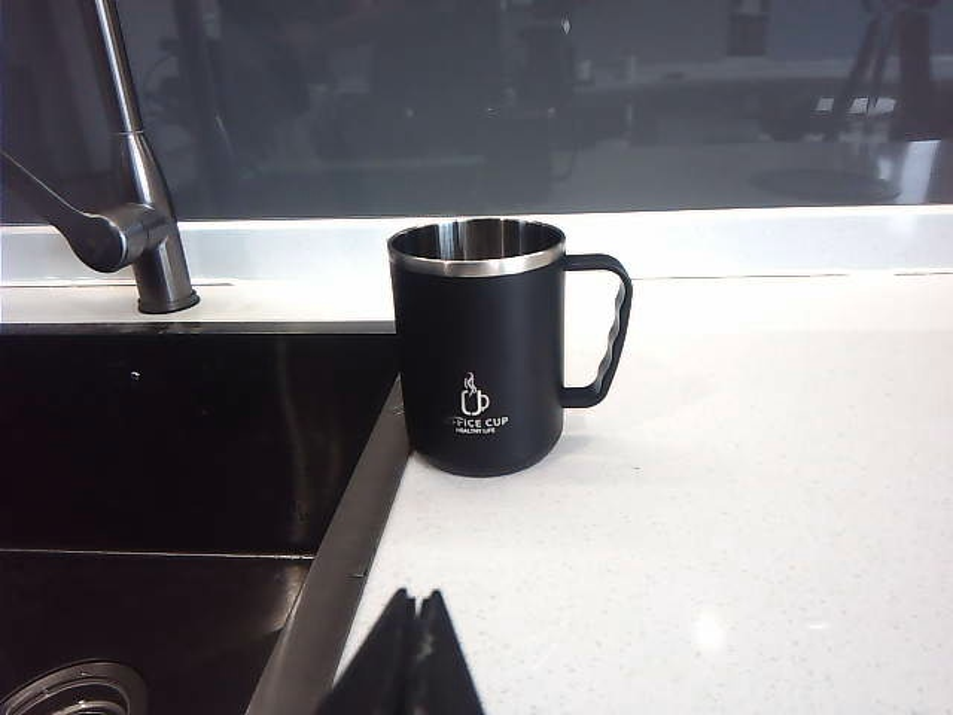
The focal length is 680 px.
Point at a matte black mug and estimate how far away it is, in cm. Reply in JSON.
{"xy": [483, 347], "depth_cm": 29.8}
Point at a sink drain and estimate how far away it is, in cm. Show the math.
Position in the image: (75, 691)
Edges: (20, 688), (145, 688)
Apparent size = 145 − 20 = 125 px
Actual size ≈ 9.0 cm
Distance = focal length × actual size ÷ apparent size = 680 × 9.0 ÷ 125 = 49.0 cm
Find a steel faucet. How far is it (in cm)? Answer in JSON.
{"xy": [133, 179], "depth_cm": 53.3}
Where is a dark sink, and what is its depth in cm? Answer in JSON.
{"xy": [164, 446], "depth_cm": 54.4}
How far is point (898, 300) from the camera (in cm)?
53.3
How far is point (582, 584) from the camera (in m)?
0.262
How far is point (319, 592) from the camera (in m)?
0.260
